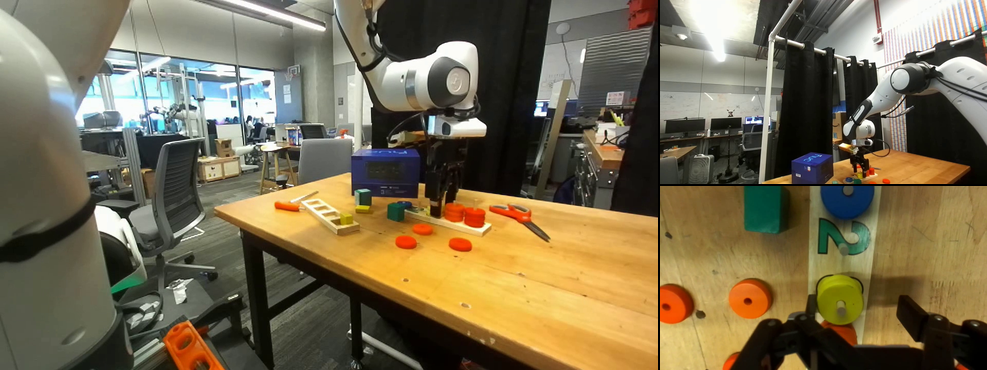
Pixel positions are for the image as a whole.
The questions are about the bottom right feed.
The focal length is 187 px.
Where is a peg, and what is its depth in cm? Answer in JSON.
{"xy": [841, 311], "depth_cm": 14.4}
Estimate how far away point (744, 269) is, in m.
0.169
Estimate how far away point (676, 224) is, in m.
0.156
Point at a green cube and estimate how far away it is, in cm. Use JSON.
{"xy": [762, 209], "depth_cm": 12.1}
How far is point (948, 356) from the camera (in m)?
0.080
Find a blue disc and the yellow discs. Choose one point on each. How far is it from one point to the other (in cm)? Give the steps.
Blue disc: at (836, 205), depth ~ 13.2 cm
Yellow discs: at (828, 301), depth ~ 14.7 cm
Difference across the image ~ 6.9 cm
Depth difference = 14.7 - 13.2 = 1.5 cm
Total distance = sqrt(difference across the image**2 + depth difference**2) = sqrt(6.9**2 + 1.5**2) = 7.1 cm
